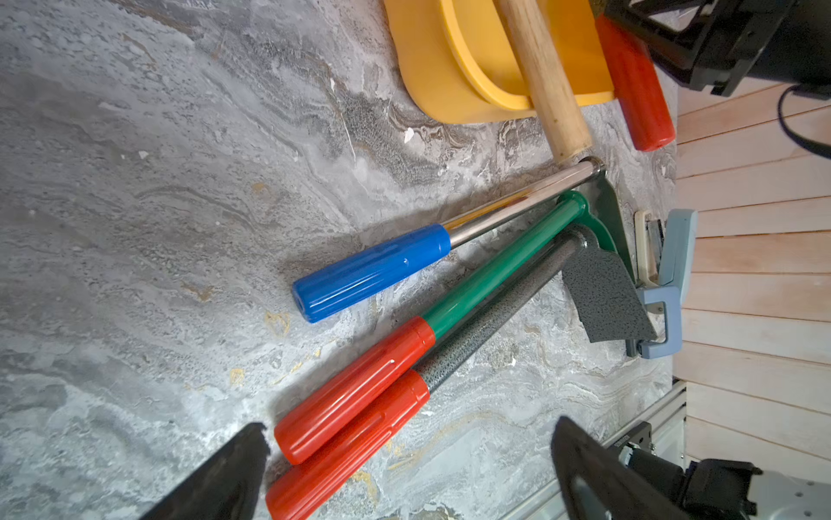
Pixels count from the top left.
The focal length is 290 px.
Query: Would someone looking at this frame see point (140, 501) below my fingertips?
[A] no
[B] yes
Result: B
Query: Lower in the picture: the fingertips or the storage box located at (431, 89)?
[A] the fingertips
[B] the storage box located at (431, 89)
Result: A
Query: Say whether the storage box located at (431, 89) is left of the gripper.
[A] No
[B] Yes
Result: A
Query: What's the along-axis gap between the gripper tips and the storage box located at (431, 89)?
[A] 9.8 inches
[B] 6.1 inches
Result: B
